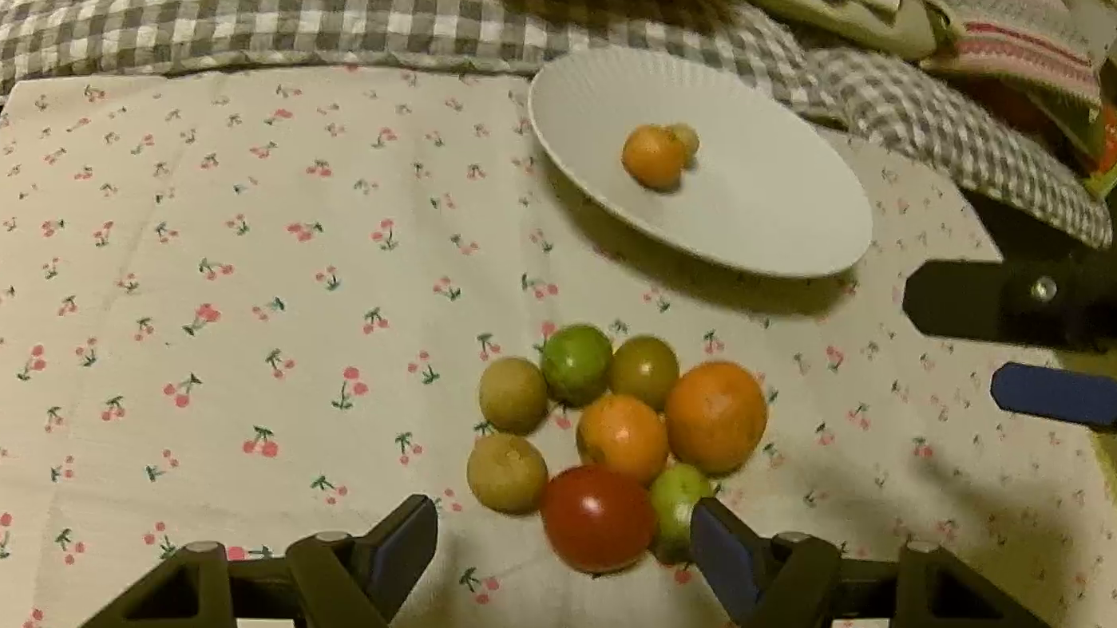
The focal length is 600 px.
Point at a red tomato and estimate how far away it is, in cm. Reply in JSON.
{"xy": [598, 517], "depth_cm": 18.2}
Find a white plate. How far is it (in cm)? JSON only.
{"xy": [771, 200], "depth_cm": 34.6}
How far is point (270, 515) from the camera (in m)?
0.182
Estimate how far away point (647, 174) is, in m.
0.316
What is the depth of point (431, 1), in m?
0.339
